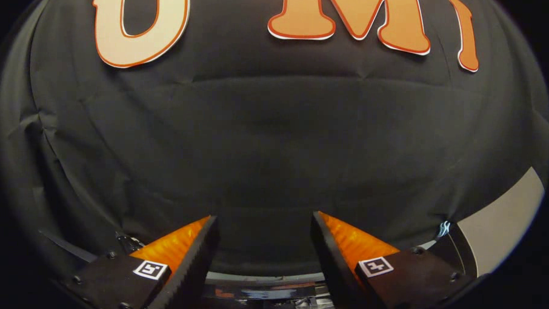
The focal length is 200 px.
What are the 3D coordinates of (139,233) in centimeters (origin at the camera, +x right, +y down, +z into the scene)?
(-56.4, 40.9, 61.5)

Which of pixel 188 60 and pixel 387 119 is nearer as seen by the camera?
pixel 188 60

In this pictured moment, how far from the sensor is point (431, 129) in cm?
41.4

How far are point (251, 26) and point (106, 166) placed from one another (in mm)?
640

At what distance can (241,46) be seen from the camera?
0.299m

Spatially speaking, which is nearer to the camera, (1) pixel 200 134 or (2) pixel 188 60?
(2) pixel 188 60

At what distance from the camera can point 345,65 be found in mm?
323

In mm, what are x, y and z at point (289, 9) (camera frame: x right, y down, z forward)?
(32, -294, 252)

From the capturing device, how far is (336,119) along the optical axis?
394 mm

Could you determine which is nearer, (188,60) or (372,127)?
(188,60)

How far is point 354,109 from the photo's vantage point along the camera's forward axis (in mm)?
381

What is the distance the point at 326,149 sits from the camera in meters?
0.438

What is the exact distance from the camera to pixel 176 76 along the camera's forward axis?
32.6 centimetres

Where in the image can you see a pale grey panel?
[503, 222]

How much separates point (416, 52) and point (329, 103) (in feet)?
0.886

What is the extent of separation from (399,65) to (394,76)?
0.033 meters

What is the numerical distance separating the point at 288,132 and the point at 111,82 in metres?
0.462

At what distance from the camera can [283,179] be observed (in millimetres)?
487
